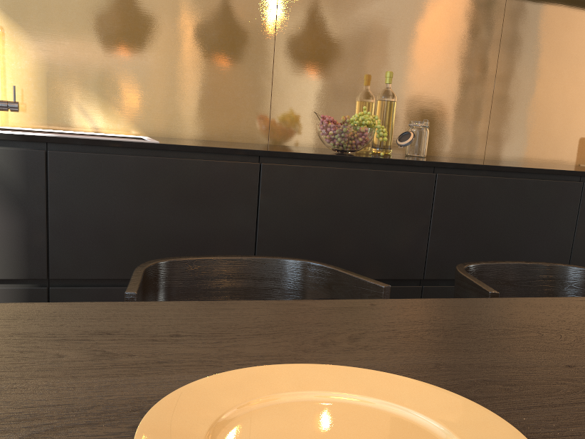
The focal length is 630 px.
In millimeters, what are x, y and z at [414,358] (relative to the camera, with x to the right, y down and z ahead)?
(160, 182, 812)

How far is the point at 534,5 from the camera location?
9.84 feet

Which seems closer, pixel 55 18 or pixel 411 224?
pixel 411 224

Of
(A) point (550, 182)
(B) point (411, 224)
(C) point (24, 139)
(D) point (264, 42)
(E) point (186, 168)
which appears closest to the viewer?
(C) point (24, 139)

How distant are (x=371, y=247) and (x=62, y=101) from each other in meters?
1.31

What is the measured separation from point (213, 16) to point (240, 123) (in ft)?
1.40

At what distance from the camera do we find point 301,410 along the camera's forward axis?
627 mm

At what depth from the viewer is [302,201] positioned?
2.07 metres

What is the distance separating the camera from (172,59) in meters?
2.57

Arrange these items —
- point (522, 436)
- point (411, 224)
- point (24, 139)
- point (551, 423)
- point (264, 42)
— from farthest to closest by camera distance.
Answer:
point (264, 42), point (411, 224), point (24, 139), point (551, 423), point (522, 436)

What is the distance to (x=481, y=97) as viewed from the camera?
2.99 meters

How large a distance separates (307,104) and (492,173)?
0.87m

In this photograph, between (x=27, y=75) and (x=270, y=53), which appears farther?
(x=270, y=53)

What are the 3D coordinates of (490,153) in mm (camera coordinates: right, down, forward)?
(952, -316, 3054)

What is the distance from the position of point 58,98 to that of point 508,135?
2.03 m

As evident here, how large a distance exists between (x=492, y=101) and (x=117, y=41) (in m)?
1.70

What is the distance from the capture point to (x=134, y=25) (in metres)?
2.50

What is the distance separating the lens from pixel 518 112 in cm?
306

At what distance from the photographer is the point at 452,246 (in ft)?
7.42

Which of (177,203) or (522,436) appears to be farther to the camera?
(177,203)

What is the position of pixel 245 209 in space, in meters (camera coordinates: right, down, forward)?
(-0.15, -0.03, 2.02)

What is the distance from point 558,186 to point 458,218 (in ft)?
1.40

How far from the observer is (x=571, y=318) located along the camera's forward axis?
107cm
